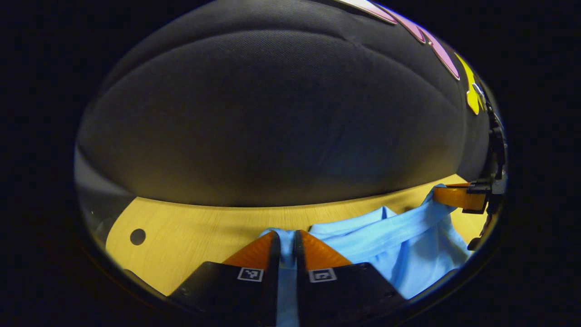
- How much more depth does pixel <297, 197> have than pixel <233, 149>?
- 7.9 centimetres
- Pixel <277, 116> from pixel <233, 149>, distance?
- 5.6 centimetres
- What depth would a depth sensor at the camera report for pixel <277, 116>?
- 11.5 centimetres
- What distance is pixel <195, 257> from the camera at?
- 13.4 centimetres
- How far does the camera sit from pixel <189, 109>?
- 9.4 centimetres
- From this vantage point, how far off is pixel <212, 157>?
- 13.8 centimetres
